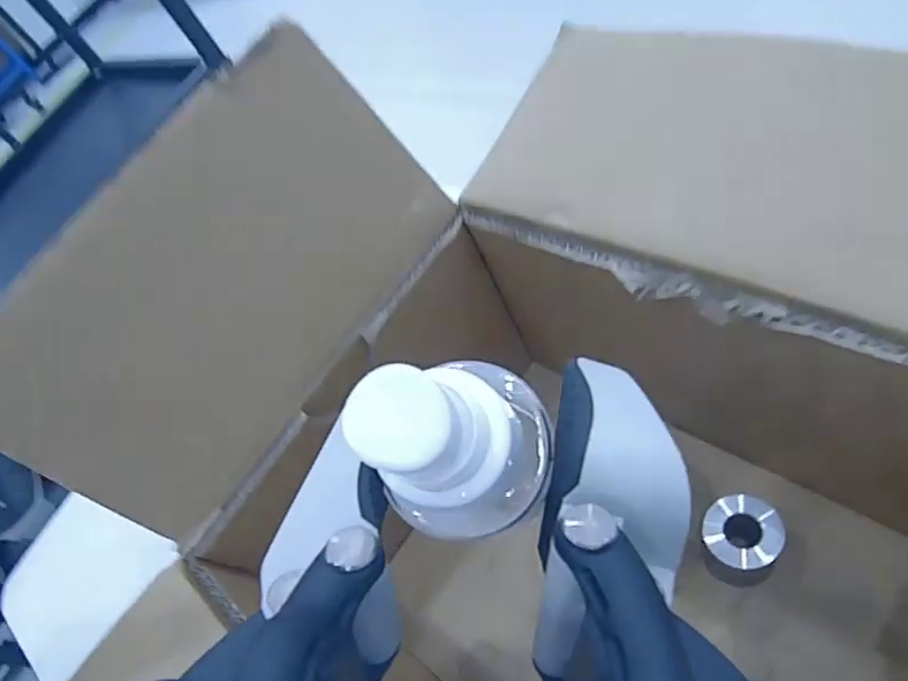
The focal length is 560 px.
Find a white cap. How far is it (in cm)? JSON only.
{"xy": [436, 433], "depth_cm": 8.9}
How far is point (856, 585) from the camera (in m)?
0.29
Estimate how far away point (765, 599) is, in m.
0.30
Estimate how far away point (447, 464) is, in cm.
9.4
